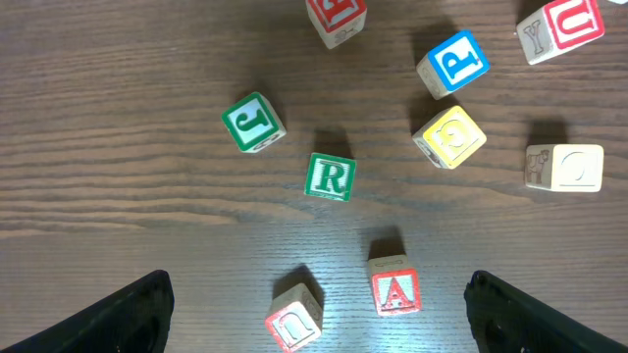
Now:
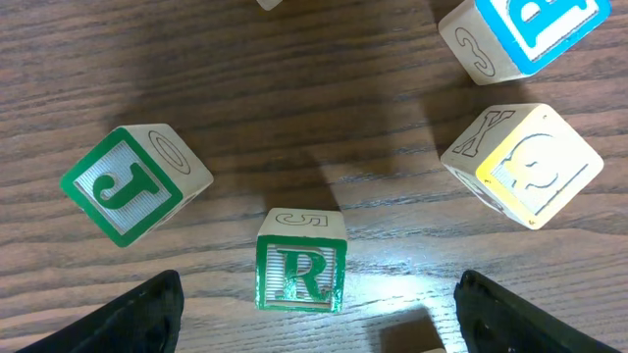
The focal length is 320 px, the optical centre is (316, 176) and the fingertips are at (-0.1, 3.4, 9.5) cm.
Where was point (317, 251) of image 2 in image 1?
[340, 165]
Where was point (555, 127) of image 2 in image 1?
[463, 117]
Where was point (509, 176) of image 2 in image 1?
[440, 139]
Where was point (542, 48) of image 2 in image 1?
[457, 80]
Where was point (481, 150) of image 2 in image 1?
[427, 126]
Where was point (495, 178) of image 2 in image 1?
[432, 139]
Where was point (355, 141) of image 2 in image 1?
[366, 121]
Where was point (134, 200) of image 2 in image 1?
[254, 128]
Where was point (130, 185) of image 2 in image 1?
[254, 120]
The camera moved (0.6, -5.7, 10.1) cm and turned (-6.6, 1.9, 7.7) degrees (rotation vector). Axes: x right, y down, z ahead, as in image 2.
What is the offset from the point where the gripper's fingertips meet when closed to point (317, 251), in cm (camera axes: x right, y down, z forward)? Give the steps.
In image 1: (340, 165)
Lens distortion: small
Without the rotation = (340, 165) rotated by (6.6, -1.9, -7.7) degrees = (325, 125)
Shift in y = 125 - 251 = -126 px
Pixels from centre = 125 - 176 = -51 px
Depth = (focal length * move down - pixels from centre * move ahead) / shift = (320 * (-5.7) - (-51) * 10.1) / (-126) = (-1824 - (-515.1)) / (-126) = -1308.9 / (-126) = 10.4 cm
Right of the camera = (x - centre x) * depth / focal length = (317 - 316) * 10.4 / 320 = 0.0 cm
Down from the camera = (y - centre y) * depth / focal length = (251 - 176) * 10.4 / 320 = 2.4 cm
Offset = (right, down, depth) - fingertips = (0.0, 2.4, 10.4) - (-0.1, 3.4, 9.5) = (0.1, -1.0, 0.9) cm
Would closing now pinch that exact spot? maybe
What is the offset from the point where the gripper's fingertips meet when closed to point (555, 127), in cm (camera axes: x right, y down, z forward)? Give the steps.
In image 1: (463, 117)
Lens distortion: small
Without the rotation = (463, 117) rotated by (6.6, -1.9, -7.7) degrees = (443, 60)
Shift in x = 443 - 555 = -112 px
Pixels from centre = 443 - 316 = 127 px
Depth = (focal length * move right - pixels from centre * move ahead) / shift = (320 * 0.6 - 127 * 10.1) / (-112) = (192 - 1282.7) / (-112) = -1090.7 / (-112) = 9.7 cm
Right of the camera = (x - centre x) * depth / focal length = (555 - 316) * 9.7 / 320 = 7.2 cm
Down from the camera = (y - centre y) * depth / focal length = (127 - 176) * 9.7 / 320 = -1.5 cm
Offset = (right, down, depth) - fingertips = (7.2, -1.5, 9.7) - (-0.1, 3.4, 9.5) = (7.3, -4.9, 0.2) cm
Would closing now pinch that exact spot? no
